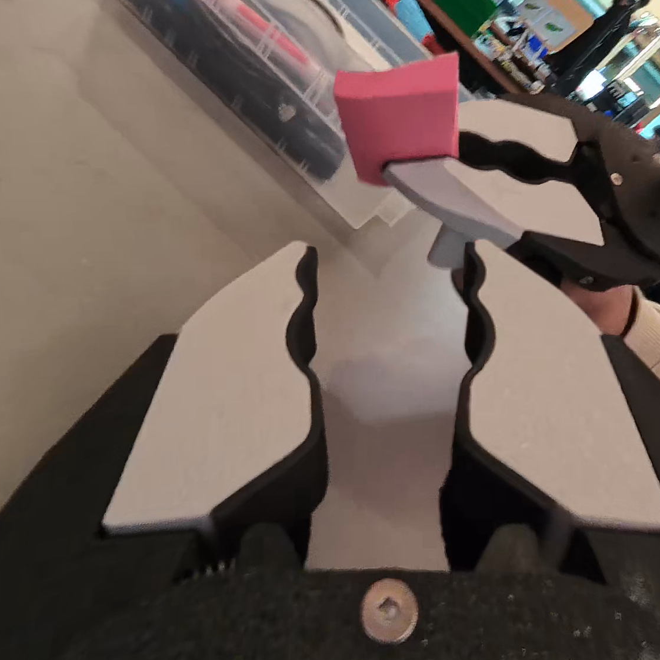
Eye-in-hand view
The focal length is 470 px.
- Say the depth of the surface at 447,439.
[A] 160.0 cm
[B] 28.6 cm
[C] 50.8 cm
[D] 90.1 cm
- [B] 28.6 cm
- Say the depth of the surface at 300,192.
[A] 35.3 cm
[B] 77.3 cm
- [A] 35.3 cm
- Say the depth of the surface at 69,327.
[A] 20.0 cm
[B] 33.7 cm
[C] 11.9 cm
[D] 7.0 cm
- [A] 20.0 cm
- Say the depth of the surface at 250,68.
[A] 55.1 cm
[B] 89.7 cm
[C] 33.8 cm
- [C] 33.8 cm
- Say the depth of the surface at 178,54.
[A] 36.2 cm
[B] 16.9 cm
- [A] 36.2 cm
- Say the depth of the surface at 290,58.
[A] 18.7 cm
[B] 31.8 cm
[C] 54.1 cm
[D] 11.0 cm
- [B] 31.8 cm
